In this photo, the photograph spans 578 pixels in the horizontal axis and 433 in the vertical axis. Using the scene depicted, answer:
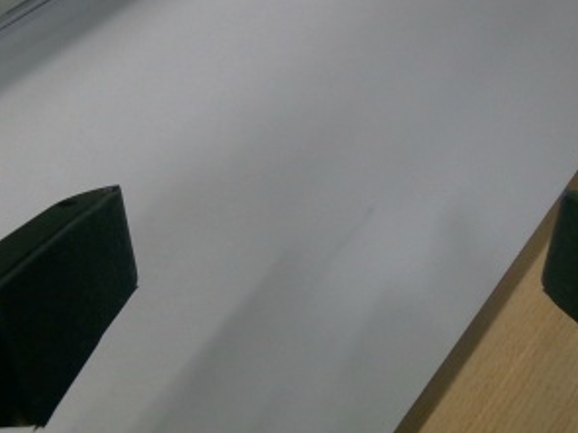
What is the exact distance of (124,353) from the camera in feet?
0.422

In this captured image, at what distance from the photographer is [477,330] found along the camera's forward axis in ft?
0.431

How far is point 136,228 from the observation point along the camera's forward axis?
150 millimetres

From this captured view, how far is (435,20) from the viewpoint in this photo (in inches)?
7.29

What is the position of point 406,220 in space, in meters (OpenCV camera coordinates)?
(0.039, 0.001, 0.139)

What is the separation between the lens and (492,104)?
0.158 metres

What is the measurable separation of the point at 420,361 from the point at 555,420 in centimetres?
4.3

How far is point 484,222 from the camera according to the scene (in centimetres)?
13.5

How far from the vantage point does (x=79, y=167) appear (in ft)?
0.549

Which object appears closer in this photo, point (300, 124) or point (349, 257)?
point (349, 257)

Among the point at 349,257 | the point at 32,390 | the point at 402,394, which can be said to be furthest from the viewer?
the point at 349,257

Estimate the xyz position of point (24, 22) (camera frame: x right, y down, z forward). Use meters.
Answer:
(-0.132, -0.097, 0.218)

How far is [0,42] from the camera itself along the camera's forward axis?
0.212 m

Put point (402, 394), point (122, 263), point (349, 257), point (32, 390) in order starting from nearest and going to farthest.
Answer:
1. point (32, 390)
2. point (122, 263)
3. point (402, 394)
4. point (349, 257)

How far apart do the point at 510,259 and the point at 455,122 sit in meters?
0.057

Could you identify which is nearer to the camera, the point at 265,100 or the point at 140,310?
the point at 140,310

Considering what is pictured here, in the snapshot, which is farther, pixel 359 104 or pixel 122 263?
pixel 359 104

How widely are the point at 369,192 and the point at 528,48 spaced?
98 mm

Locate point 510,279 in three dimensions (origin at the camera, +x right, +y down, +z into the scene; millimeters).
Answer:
(73, 21, 136)

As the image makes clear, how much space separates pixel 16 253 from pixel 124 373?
0.070m

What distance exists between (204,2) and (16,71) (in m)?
0.093

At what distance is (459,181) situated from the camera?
0.144 metres

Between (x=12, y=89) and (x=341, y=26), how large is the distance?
150 mm
